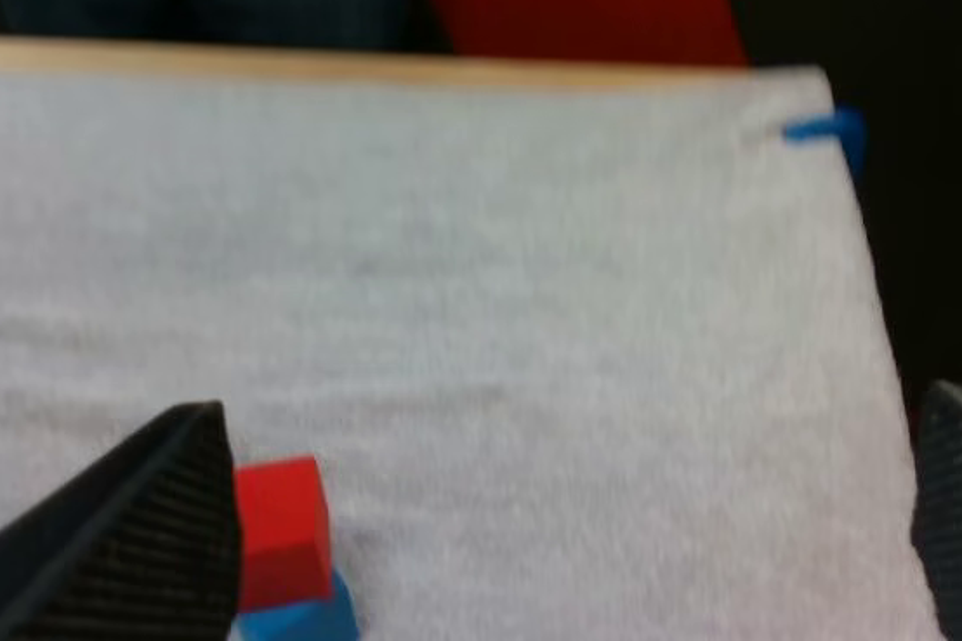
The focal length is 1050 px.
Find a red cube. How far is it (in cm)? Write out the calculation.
Pixel: (283, 506)
Edge pixels: (278, 462), (286, 603)
Span in pixels = √((286 - 278)² + (603 - 462)²) = 141 px
True span ≈ 5.2 cm
Depth = focal length × true span / span in pixels = 1050 × 5.2 / 141 = 38.7 cm
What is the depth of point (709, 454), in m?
0.500
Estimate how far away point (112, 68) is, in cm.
76.6
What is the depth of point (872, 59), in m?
1.029
